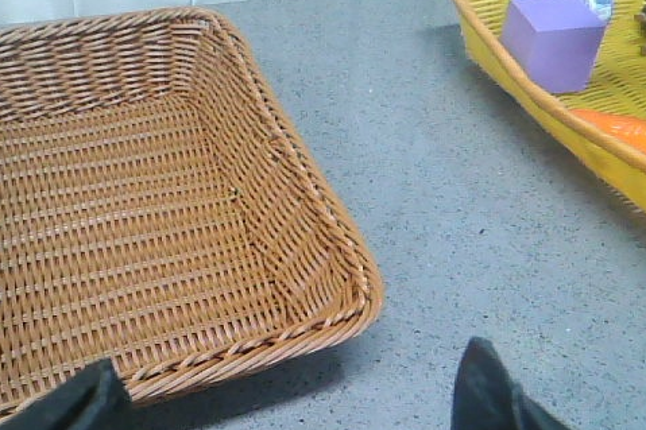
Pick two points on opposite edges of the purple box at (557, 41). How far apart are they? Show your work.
Real span ≈ 7.8 cm
Opposite edges: (504, 25), (597, 54)
Span in pixels = √((597 - 504)² + (54 - 25)²) = 97 px
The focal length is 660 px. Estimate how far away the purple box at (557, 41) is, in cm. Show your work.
Depth = focal length × real span / span in pixels = 660 × 7.8 / 97 = 53.1 cm
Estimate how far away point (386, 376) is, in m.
0.371
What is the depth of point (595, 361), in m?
0.384
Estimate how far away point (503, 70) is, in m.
0.521
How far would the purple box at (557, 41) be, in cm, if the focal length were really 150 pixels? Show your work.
Depth = focal length × real span / span in pixels = 150 × 7.8 / 97 = 12.1 cm
